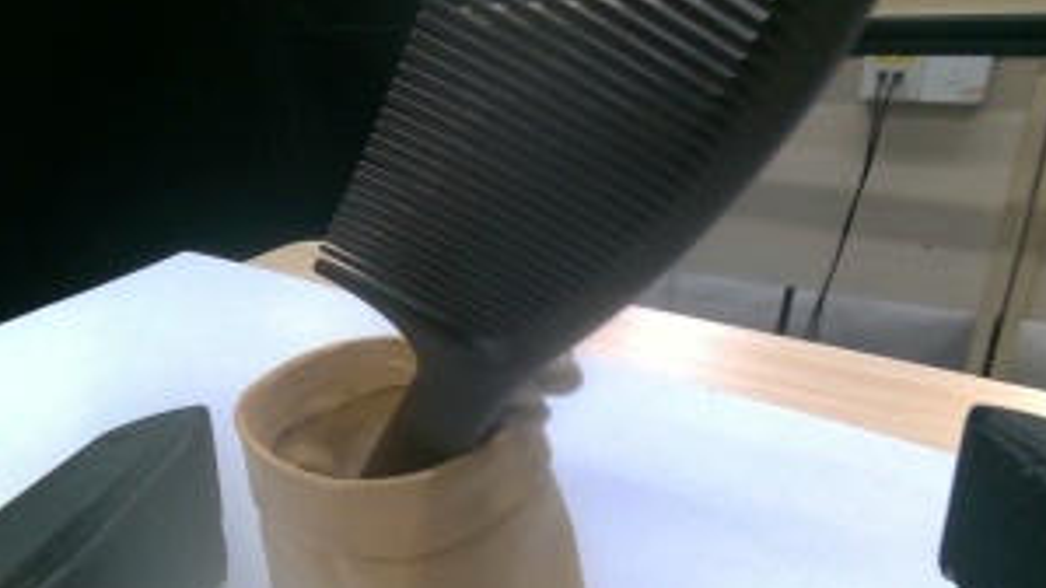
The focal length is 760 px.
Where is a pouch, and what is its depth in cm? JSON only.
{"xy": [421, 544], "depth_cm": 15.9}
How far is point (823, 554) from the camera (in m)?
0.23
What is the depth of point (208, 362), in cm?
38.6
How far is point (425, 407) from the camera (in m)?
0.15
